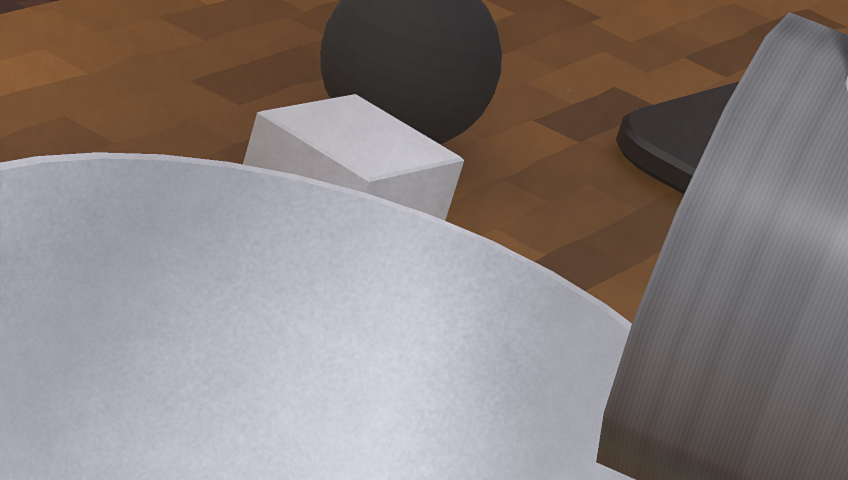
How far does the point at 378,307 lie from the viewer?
0.57m

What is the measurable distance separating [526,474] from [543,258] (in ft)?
0.59

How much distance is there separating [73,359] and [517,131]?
292 millimetres

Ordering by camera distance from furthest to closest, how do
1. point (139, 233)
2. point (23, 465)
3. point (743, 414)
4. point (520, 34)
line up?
point (520, 34) > point (139, 233) > point (23, 465) > point (743, 414)

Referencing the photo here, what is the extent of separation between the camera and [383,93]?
735mm

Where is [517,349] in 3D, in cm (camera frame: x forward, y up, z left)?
(56.2, -2.5, -2.2)

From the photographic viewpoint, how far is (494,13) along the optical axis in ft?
2.99

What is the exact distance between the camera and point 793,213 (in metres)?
0.27

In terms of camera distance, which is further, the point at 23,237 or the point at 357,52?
the point at 357,52

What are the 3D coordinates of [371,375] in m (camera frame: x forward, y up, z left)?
(0.569, -0.032, 0.012)

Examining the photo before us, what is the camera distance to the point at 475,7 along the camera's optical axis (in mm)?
745

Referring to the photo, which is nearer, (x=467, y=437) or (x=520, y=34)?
(x=467, y=437)

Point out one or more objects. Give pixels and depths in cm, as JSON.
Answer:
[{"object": "ball", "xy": [415, 60], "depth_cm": 73.1}]

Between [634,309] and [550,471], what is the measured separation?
16.6 cm

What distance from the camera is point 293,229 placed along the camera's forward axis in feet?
1.87

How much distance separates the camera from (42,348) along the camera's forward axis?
541 mm

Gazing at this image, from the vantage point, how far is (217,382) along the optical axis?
0.56 metres

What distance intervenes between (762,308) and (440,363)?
1.001 feet
